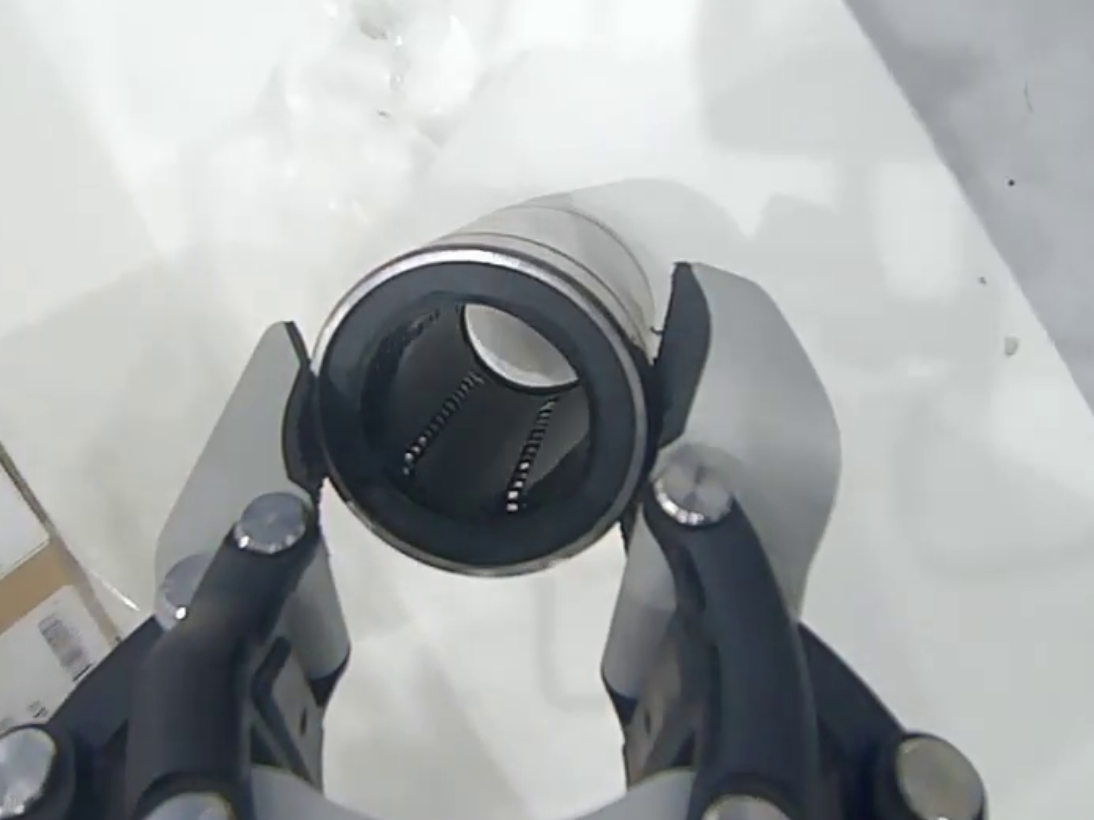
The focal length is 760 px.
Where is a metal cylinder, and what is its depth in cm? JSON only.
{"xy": [422, 449], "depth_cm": 12.6}
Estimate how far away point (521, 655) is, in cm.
22.5
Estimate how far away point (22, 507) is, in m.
0.284
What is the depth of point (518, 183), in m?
0.173
